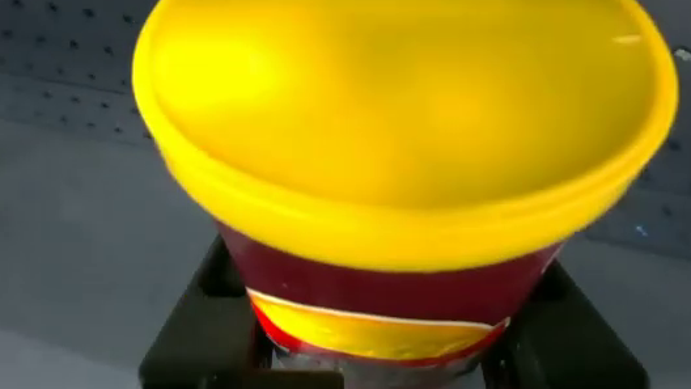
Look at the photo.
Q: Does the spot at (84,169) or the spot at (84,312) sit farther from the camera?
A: the spot at (84,169)
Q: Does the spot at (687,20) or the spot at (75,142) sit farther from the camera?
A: the spot at (75,142)
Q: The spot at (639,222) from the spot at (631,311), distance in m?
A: around 0.056 m
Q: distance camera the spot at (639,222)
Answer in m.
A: around 0.278 m
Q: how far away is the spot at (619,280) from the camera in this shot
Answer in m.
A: around 0.279 m
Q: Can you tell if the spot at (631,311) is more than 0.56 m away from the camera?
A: no
